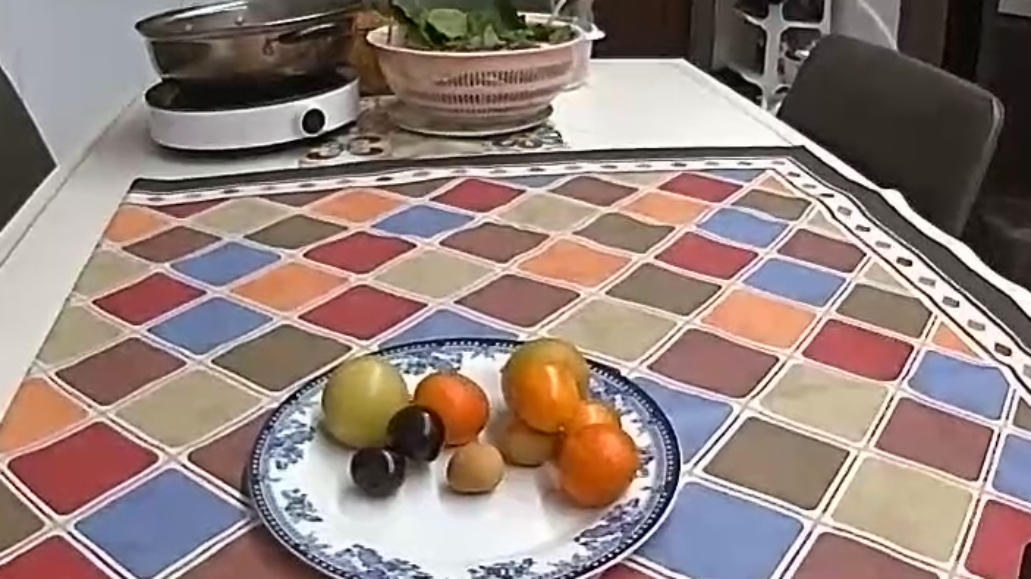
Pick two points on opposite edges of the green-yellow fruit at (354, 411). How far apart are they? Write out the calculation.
True size ≈ 5.2 cm
Edge pixels: (336, 443), (386, 359)
Apparent size = √((386 - 336)² + (443 - 359)²) = 98 px
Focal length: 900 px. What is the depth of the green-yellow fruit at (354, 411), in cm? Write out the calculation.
Depth = focal length × true size / apparent size = 900 × 5.2 / 98 = 47.8 cm
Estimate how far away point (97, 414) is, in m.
0.53
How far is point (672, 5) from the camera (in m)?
2.50
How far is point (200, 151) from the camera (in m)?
1.00
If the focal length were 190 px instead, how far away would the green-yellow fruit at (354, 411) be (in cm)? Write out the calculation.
Depth = focal length × true size / apparent size = 190 × 5.2 / 98 = 10.1 cm
